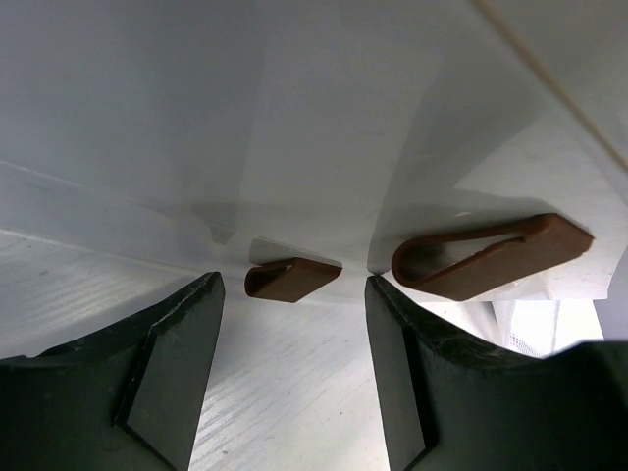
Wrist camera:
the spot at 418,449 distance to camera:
0.079 meters
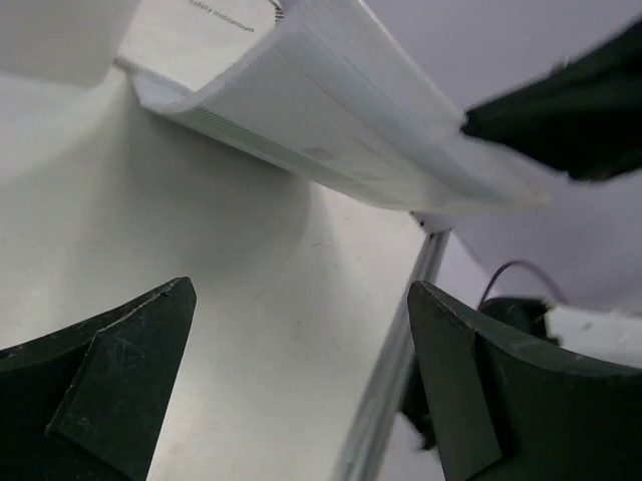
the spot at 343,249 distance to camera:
0.487 meters
